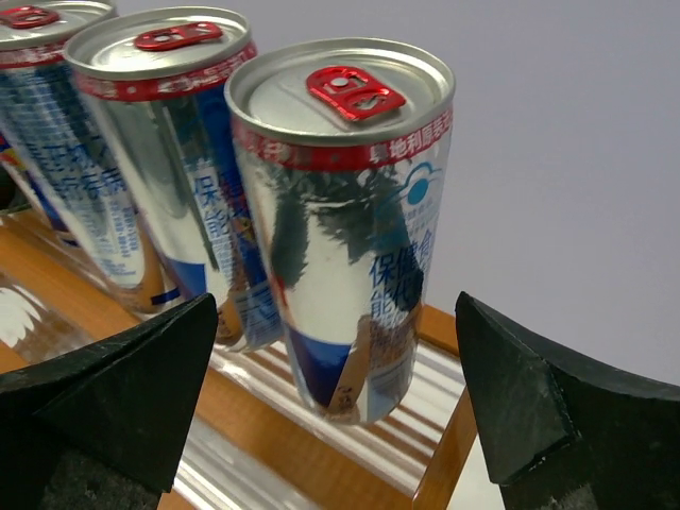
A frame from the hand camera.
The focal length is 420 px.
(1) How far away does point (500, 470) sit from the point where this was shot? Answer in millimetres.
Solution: 103
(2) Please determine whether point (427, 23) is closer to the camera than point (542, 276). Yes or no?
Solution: yes
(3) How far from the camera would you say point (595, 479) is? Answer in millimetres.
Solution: 66
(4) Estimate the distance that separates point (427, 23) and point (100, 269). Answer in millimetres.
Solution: 257
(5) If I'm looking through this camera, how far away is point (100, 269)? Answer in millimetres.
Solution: 196
